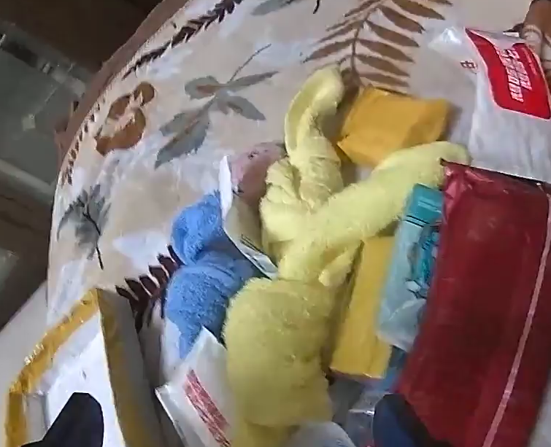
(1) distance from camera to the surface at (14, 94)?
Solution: ~105.9 cm
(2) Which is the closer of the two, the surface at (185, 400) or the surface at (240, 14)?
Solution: The surface at (185, 400)
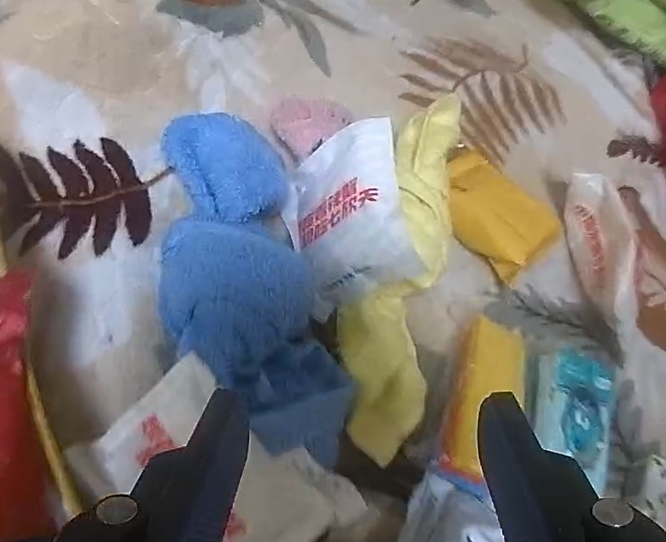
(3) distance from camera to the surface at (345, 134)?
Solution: ~23.9 cm
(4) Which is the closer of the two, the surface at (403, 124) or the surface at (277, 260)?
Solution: The surface at (277, 260)
